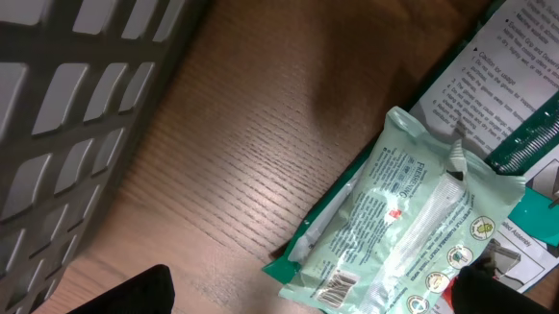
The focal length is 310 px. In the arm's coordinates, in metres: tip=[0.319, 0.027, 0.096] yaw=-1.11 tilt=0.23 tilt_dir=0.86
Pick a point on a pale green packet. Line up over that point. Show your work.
Pale green packet: pixel (411, 227)
Going straight down, the gripper lands at: (324, 184)
Offset right in the picture: about 0.048 m
Offset up in the picture: about -0.011 m
Picture right, in the arm's axes = (cos(yaw), sin(yaw)) = (cos(-1.11), sin(-1.11)) = (0.445, -0.896)
Picture up, in the arm's axes = (-sin(yaw), cos(yaw)) = (0.896, 0.445)
Move = offset right * picture right + offset up * picture up = 0.048 * (0.445, -0.896) + (-0.011) * (0.896, 0.445) = (0.012, -0.048) m
New position = tip + move = (0.319, 0.027) + (0.012, -0.048) = (0.331, -0.021) m
Distance to move = sqrt(0.012^2 + (-0.048)^2) = 0.049 m
Lined up before moving (within 0.02 m)? 0.049 >= 0.02, so no
